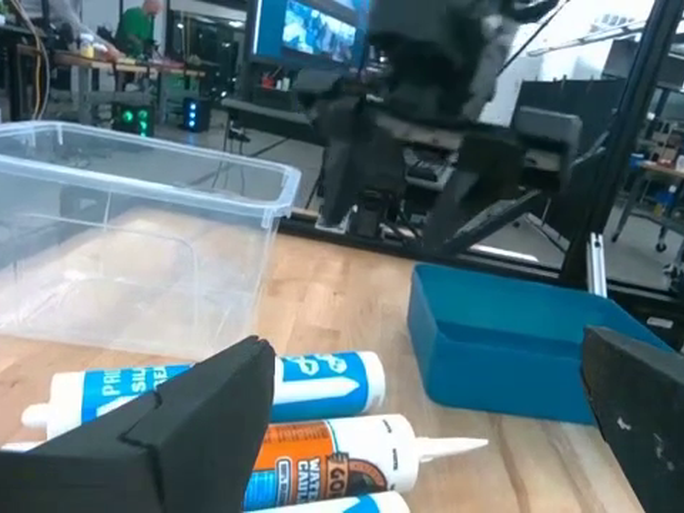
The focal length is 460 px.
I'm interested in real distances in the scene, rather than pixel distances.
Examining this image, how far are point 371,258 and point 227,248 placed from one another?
387mm

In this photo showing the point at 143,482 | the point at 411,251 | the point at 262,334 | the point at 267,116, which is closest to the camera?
the point at 143,482

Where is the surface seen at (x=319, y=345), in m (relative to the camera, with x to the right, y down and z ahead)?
(-0.021, 0.088, 0.457)

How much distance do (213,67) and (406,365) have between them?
4873mm

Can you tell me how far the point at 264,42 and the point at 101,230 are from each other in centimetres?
98.9

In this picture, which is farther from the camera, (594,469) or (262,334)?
(262,334)

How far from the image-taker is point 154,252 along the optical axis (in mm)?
365

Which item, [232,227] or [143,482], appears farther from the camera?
[232,227]

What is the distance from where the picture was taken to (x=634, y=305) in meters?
0.751

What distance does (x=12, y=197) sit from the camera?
0.347 metres

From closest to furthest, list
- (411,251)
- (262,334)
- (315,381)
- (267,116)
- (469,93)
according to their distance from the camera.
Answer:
(469,93) → (315,381) → (262,334) → (411,251) → (267,116)

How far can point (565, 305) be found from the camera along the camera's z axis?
538mm

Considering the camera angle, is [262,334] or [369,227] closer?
[262,334]

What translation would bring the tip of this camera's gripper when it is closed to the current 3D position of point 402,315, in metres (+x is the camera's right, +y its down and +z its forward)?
(0.054, 0.051, 0.445)

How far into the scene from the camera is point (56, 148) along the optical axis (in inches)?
19.82

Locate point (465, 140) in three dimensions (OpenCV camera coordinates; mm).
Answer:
(69, -65, 253)

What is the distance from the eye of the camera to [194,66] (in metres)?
4.678

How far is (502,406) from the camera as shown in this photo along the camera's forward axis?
15.59 inches

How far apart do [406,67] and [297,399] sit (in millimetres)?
224

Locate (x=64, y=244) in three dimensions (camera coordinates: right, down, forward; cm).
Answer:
(-20.7, -0.9, 36.2)

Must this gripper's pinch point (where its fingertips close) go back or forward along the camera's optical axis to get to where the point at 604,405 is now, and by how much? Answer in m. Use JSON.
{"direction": "back", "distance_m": 0.019}

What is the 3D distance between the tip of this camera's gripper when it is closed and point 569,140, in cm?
18.6

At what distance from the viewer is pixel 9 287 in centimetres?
37.7

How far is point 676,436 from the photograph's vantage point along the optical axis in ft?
0.229

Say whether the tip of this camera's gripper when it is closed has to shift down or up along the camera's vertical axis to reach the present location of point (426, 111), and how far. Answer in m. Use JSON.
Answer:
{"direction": "up", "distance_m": 0.108}

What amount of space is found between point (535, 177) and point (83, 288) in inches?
13.46

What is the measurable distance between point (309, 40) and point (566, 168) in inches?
48.43
